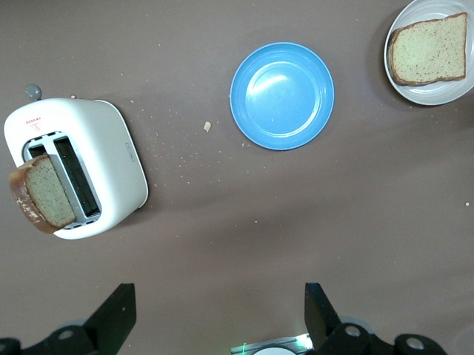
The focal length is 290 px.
(1) Along the gripper frame's vertical axis, how far is the toaster seen at (x=84, y=137) from where the gripper points (centimetres)?
Solution: Just 10.4 cm up.
(2) Along the approach direction, how far must the gripper still advance to reach the toaster seen at (x=84, y=137) (centimetres)?
Solution: Estimated 27.6 cm.
(3) Need the left-right offset of the toaster seen at (x=84, y=137) wrt the fingertips. Give it in centimetres.
Solution: My estimate is 22.4 cm to the left.
